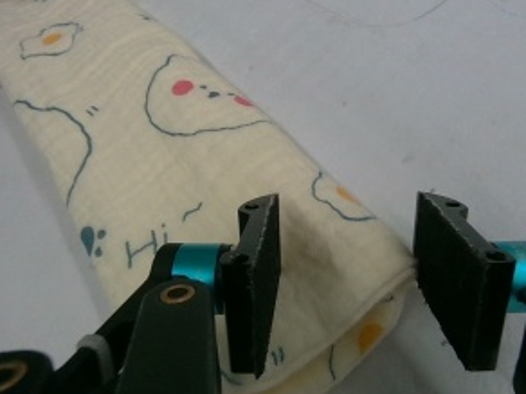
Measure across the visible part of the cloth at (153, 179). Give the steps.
Actual size ≈ 6.8 cm
Edges: (85, 247), (240, 94)
Apparent size = sqrt((240 - 85)^2 + (247 - 94)^2) = 218 px
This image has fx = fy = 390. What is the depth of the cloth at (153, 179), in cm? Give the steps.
Distance from the camera = focal length * actual size / apparent size = 390 * 6.8 / 218 = 12.2 cm
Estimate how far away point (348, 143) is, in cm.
13.8
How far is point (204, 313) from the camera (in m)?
0.06
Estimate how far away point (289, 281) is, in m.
0.09
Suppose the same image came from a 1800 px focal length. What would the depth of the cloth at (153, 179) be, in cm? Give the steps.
Distance from the camera = focal length * actual size / apparent size = 1800 * 6.8 / 218 = 56.1 cm
